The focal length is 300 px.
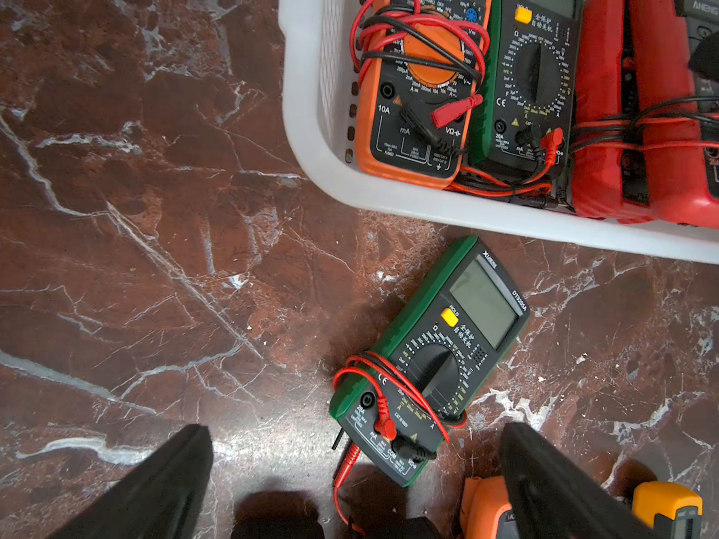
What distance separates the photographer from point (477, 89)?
0.214 meters

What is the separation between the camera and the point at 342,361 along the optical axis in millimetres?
239

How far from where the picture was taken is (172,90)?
199mm

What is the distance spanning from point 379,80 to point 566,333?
0.913ft

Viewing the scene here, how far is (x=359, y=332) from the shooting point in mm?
241

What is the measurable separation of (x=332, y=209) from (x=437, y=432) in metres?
0.172

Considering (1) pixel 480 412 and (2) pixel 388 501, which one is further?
(1) pixel 480 412

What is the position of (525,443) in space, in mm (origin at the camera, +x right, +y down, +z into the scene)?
(46, 45, 84)

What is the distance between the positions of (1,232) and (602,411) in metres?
0.511

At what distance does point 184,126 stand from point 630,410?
486 millimetres

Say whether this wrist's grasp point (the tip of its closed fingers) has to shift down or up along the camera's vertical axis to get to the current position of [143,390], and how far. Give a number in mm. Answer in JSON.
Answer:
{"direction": "down", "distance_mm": 26}

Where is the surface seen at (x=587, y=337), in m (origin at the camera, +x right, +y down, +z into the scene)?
(0.228, 0.064, 0.308)

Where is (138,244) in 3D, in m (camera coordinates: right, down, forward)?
(-0.146, -0.015, 0.197)

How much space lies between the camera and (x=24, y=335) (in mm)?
182

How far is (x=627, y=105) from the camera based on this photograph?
233mm

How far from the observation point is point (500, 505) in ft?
0.757

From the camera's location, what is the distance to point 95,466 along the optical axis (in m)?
0.194

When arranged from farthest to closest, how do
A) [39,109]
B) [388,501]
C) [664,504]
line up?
[664,504]
[388,501]
[39,109]

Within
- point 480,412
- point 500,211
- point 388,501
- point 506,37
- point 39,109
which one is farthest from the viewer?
point 480,412

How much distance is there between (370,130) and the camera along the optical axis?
0.631 feet

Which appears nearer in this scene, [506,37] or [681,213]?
[681,213]

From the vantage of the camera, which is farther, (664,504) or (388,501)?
(664,504)

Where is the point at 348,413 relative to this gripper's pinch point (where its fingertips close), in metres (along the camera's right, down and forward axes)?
(-0.006, 0.038, 0.102)

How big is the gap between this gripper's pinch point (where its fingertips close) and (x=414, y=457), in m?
0.134

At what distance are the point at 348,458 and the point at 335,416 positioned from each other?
62 mm

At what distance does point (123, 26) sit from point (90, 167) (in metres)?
0.088

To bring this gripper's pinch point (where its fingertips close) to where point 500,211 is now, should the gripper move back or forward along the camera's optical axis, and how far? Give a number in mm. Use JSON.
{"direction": "forward", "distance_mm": 54}
